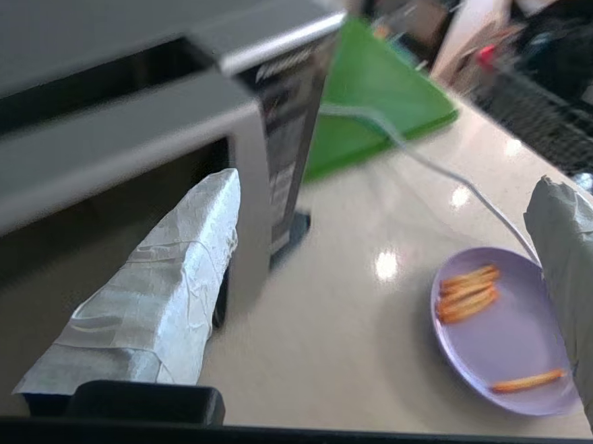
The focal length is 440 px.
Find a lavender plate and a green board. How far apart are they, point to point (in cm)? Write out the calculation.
Lavender plate: at (501, 346), depth ≈ 49.6 cm
Green board: at (372, 81), depth ≈ 67.4 cm
Difference across the image ≈ 38.1 cm
Depth difference = 67.4 − 49.6 = 17.8 cm
Total distance = √(difference across the image² + depth difference²) = √(38.1² + 17.8²) = 42.1 cm
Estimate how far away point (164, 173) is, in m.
0.193
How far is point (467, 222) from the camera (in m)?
0.594
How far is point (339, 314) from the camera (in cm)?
46.3
